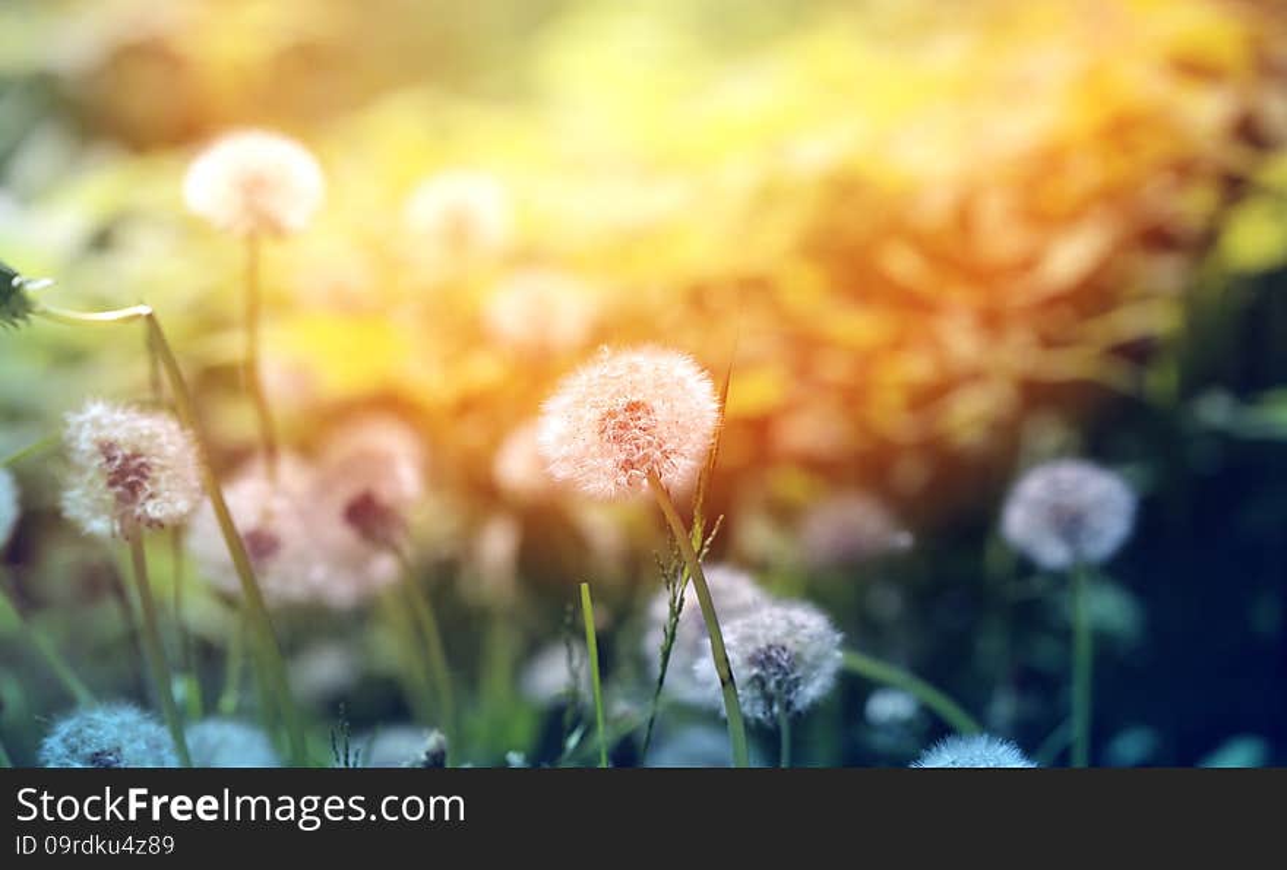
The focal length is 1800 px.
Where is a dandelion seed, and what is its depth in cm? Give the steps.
Pixel: (629, 421)
Edges: (541, 451), (715, 396)
Span in pixels = sqrt((715 - 541)**2 + (451 - 396)**2) = 182 px
True span ~ 4.9 cm
Depth = focal length * true span / span in pixels = 1800 * 4.9 / 182 = 48.5 cm
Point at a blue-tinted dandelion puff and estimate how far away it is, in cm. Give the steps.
Pixel: (108, 740)
Edges: (41, 743), (171, 740)
Span in pixels = sqrt((171 - 41)**2 + (743 - 740)**2) = 130 px
True span ~ 3.9 cm
Depth = focal length * true span / span in pixels = 1800 * 3.9 / 130 = 54.0 cm
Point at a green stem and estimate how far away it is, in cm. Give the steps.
Pixel: (239, 556)
Edges: (151, 315), (304, 762)
Span in pixels = sqrt((304 - 151)**2 + (762 - 315)**2) = 472 px
True span ~ 13.5 cm
Depth = focal length * true span / span in pixels = 1800 * 13.5 / 472 = 51.5 cm
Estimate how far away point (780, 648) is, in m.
0.530
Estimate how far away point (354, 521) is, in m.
0.624
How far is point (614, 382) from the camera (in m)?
0.489
